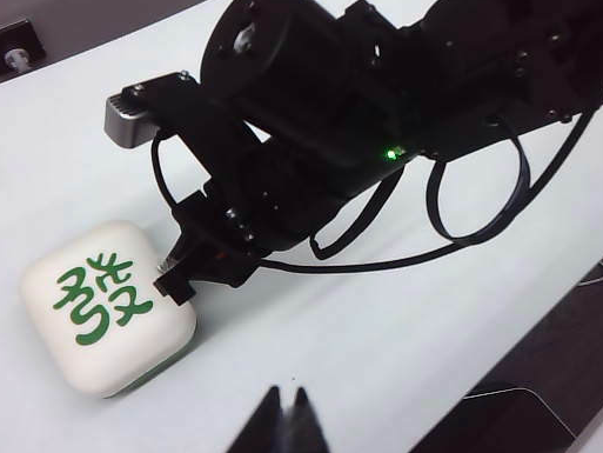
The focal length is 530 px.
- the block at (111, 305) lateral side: left
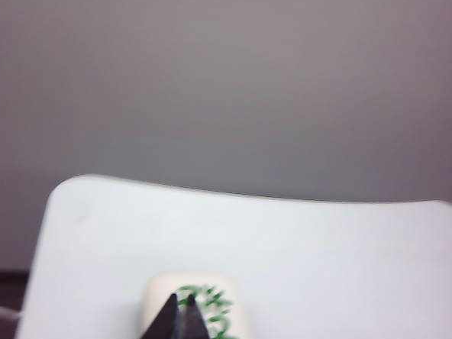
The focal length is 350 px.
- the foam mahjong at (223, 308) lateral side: right
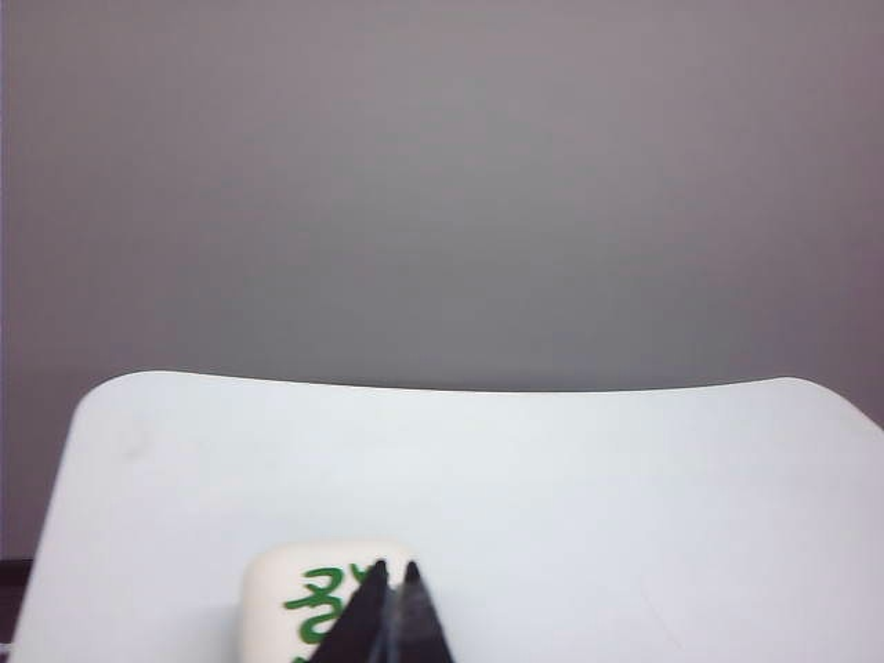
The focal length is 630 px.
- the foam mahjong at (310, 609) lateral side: left
